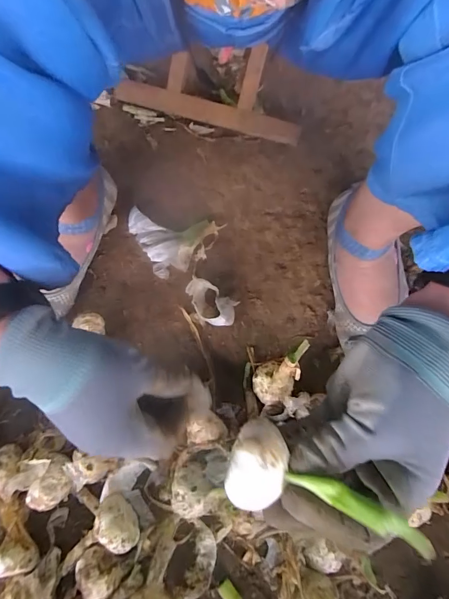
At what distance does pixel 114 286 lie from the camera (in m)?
0.485

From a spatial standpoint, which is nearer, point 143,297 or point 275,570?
point 275,570

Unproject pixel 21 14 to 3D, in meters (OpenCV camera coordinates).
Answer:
(-0.068, -0.095, 0.121)

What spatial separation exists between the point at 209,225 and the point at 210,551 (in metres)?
0.382

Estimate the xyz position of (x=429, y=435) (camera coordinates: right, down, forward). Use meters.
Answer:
(0.109, 0.072, 0.194)

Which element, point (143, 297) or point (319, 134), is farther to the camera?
point (319, 134)

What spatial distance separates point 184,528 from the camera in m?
0.390

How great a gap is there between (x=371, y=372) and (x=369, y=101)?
1.712ft

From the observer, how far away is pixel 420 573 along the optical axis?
0.382 m

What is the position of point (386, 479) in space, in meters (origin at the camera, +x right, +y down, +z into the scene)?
(0.089, 0.099, 0.200)

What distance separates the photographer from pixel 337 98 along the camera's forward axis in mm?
577

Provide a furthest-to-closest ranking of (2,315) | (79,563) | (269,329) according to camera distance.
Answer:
(269,329), (79,563), (2,315)

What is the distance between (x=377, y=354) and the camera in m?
0.215

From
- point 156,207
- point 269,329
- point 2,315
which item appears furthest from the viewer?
point 156,207

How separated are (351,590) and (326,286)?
33.8 centimetres

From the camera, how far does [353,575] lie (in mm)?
383

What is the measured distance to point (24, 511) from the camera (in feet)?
1.282

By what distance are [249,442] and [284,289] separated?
28.5 cm

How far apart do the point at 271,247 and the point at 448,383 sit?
0.320m

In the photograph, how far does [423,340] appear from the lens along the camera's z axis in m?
0.206

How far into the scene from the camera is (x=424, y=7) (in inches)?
6.22

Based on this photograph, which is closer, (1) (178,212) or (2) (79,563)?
(2) (79,563)

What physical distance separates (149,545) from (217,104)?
22.81 inches
